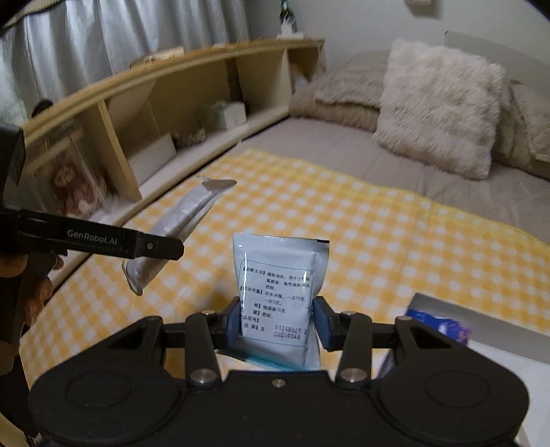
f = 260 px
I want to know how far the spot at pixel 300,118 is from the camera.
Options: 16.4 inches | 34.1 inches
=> 34.1 inches
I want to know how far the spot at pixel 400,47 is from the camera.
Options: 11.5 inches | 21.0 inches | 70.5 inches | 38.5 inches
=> 21.0 inches
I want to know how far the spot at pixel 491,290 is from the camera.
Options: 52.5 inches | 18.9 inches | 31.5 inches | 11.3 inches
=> 11.3 inches
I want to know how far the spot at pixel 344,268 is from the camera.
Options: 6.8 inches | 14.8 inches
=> 14.8 inches
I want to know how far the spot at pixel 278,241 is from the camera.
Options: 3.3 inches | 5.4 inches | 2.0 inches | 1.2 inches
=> 5.4 inches
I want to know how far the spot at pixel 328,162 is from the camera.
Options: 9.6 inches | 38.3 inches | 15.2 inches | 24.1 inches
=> 24.1 inches
